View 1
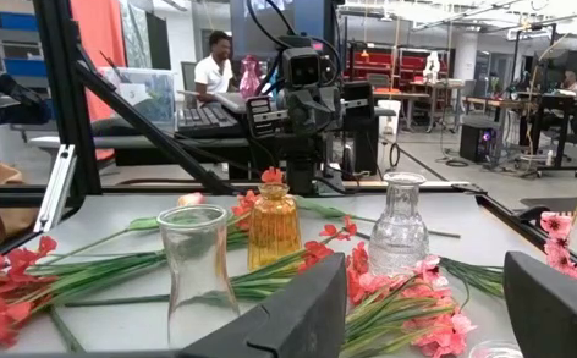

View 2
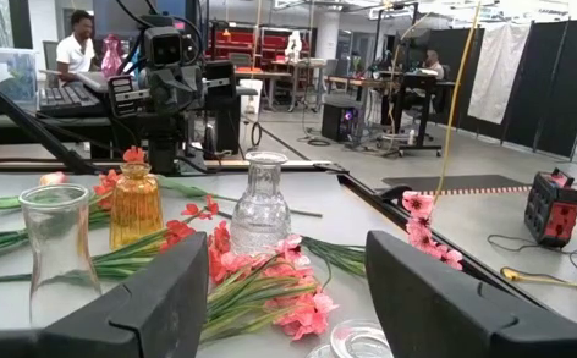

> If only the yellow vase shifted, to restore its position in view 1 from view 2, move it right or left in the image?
Right
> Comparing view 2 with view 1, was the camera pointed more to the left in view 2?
No
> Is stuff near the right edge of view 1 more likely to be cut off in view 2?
No
